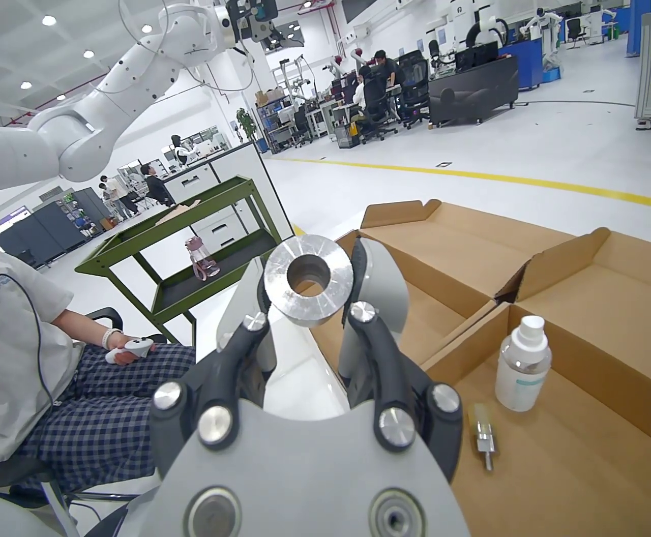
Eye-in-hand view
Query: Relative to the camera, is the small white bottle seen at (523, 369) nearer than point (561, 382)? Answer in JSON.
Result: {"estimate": true}
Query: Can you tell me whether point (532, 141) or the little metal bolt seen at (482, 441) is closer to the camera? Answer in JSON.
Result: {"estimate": "little metal bolt seen at (482, 441)"}
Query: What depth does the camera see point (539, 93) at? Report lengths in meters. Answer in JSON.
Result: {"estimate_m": 3.306}
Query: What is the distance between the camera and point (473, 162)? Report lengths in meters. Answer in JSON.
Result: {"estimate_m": 2.149}
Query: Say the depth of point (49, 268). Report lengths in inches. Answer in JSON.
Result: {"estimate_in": 186.1}
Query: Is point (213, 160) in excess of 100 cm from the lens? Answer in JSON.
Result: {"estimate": true}
